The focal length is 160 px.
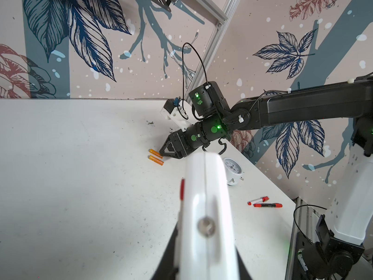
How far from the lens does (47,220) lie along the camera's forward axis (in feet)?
0.894

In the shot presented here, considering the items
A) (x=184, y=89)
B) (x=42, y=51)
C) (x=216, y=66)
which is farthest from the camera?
(x=184, y=89)

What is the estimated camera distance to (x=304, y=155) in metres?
0.611

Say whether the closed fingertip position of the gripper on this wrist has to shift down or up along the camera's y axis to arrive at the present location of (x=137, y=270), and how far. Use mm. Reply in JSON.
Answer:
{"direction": "down", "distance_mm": 149}

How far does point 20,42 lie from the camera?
39.6cm

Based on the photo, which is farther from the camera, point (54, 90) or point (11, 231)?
point (54, 90)

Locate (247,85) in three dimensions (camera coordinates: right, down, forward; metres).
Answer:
(0.285, -0.240, 0.707)

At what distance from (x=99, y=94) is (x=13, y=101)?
21.8 cm

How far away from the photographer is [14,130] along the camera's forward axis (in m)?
0.358

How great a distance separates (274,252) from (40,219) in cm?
50.4

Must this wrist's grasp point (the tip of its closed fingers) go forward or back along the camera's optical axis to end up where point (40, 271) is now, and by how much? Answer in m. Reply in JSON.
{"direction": "forward", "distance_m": 0.135}

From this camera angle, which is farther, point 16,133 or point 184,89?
point 184,89

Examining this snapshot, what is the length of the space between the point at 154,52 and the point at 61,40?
0.958ft

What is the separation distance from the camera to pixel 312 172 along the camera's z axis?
0.604 meters

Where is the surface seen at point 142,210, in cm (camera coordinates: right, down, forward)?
(-9.1, 13.8, 34.3)

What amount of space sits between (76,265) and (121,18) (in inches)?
22.70

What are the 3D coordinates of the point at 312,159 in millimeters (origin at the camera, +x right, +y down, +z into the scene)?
(510, 73, 595)

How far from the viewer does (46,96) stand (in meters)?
0.490

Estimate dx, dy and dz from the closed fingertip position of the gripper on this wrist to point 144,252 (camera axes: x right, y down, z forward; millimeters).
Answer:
(-80, 137, 196)

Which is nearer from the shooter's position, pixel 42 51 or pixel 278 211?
pixel 42 51

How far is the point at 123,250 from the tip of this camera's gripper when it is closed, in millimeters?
251

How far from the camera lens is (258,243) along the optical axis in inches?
15.80

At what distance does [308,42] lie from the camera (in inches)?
20.87

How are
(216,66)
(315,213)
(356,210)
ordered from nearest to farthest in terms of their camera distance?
(356,210), (315,213), (216,66)

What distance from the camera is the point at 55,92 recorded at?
0.498m

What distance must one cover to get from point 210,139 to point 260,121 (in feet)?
0.404

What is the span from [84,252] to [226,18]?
87.8 centimetres
